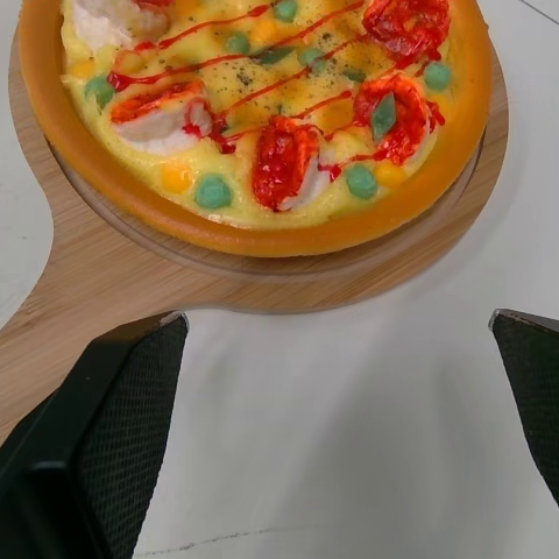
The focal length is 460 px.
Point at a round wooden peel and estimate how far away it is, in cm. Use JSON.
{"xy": [113, 273], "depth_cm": 14.7}
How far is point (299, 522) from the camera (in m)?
0.14
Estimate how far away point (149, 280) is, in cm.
14.7
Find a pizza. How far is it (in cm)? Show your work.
Location: (281, 113)
Edges: (80, 114), (465, 114)
Span in pixels = 465 - 80 = 385 px
Physical span ≈ 12.9 cm
Distance from the camera = focal length * physical span / span in pixels = 460 * 12.9 / 385 = 15.4 cm
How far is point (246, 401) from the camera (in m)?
0.15
